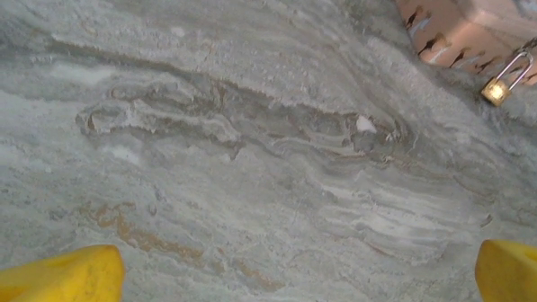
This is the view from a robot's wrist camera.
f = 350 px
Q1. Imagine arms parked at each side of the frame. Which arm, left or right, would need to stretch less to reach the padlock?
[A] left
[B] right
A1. [B]

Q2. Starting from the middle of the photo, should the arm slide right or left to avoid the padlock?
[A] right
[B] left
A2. [B]

